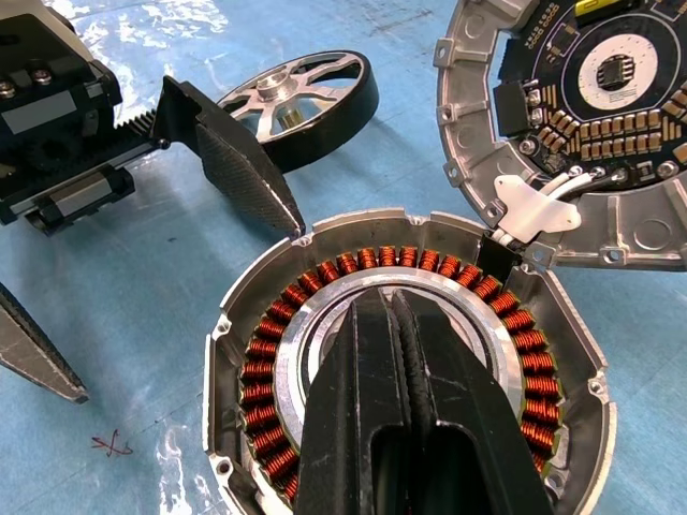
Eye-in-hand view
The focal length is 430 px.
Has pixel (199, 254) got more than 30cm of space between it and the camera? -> nope
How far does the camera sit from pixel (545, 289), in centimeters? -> I'd say 10.7cm.
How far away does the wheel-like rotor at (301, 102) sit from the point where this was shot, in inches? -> Estimated at 7.5in.
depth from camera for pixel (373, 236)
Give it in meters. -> Roughly 0.124m.
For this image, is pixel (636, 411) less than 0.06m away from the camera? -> nope
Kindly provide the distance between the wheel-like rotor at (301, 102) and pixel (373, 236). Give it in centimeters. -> I get 9.5cm.
